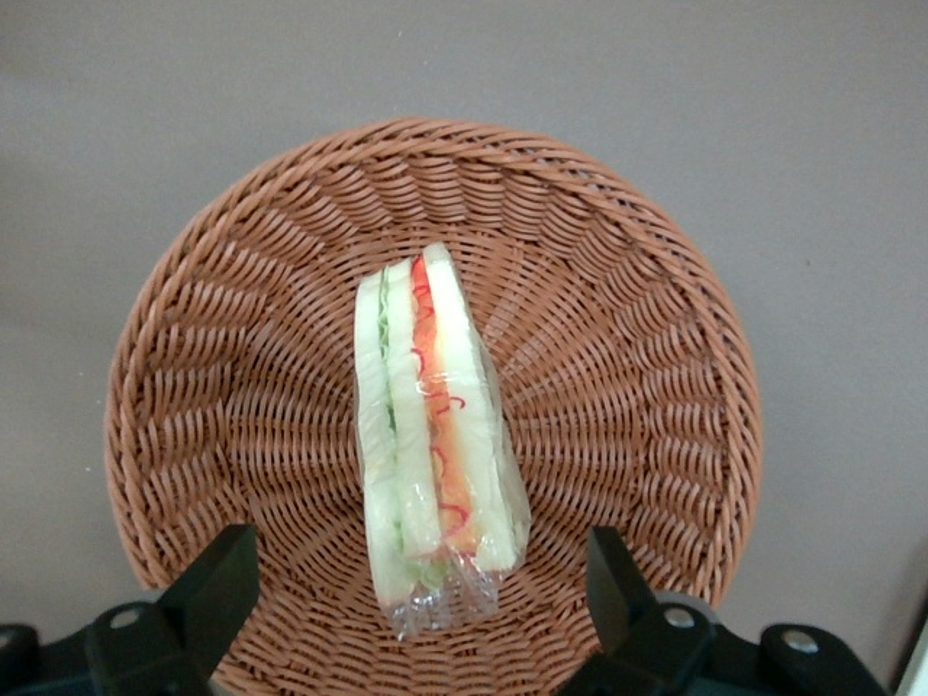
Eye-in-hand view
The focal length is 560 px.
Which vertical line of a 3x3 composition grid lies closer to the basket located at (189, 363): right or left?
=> left
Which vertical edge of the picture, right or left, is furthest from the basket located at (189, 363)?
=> right
